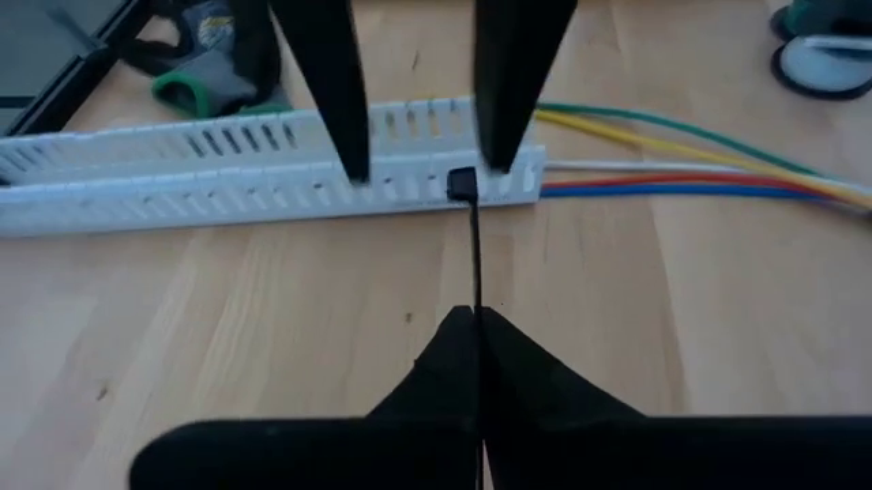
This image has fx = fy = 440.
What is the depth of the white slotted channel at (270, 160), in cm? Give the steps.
Physical size: about 6.8 cm
Edges: (267, 114), (274, 220)
Size in the image = sqrt((274 - 267)^2 + (220 - 114)^2) = 106 px
Distance from the camera = focal length * physical size / size in the image = 440 * 6.8 / 106 = 28.2 cm
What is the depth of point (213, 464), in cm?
3.6
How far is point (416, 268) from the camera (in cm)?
26.6
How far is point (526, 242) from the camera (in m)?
0.269
